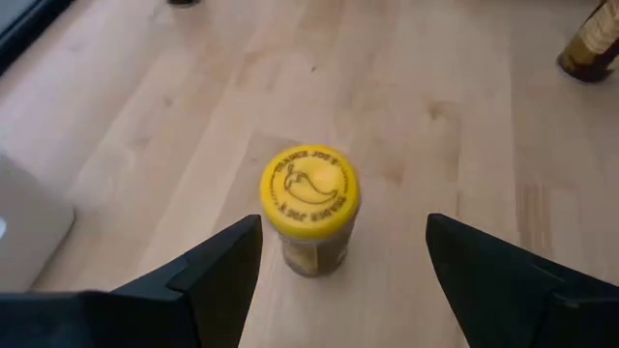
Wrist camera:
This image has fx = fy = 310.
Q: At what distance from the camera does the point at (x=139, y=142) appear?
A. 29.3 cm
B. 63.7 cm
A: A. 29.3 cm
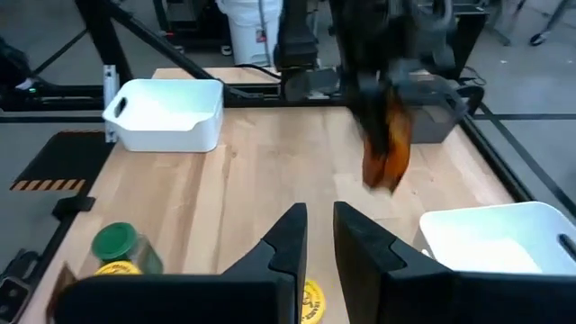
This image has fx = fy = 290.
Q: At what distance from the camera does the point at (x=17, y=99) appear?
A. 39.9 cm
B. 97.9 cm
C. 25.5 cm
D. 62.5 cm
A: D. 62.5 cm
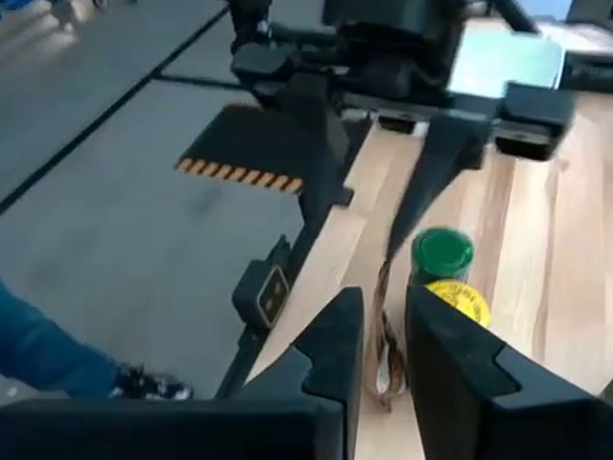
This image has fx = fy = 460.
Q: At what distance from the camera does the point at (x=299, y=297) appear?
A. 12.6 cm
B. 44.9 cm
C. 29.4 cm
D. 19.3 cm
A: B. 44.9 cm
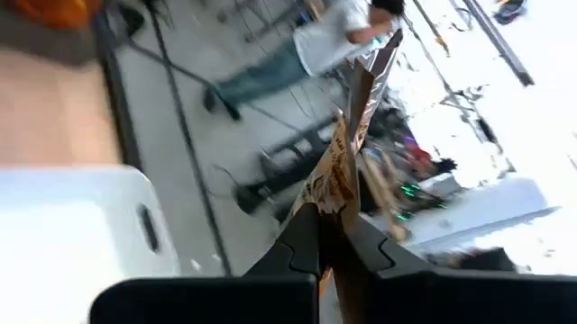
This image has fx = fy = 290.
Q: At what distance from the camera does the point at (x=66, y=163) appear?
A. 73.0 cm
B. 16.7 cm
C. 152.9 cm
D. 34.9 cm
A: D. 34.9 cm
